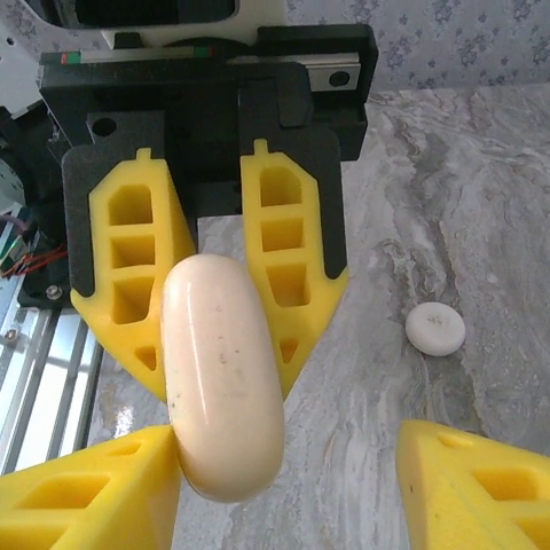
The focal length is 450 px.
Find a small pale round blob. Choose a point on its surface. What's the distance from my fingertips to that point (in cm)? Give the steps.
Where the fingertips would meet: pixel (290, 445), depth ≈ 9.3 cm
Small pale round blob: pixel (435, 327), depth ≈ 37.5 cm
Forward = object depth - fingertip depth = 37.5 - 9.3 = 28.2 cm
Right of the fingertips ≈ 12.5 cm
Down from the fingertips ≈ 0.8 cm
Straight-line distance = √(forward² + right² + down²) = √(28.2² + 12.5² + 0.8²) = 30.9 cm
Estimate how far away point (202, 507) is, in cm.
30.7
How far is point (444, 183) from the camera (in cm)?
52.3
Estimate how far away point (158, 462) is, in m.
0.078
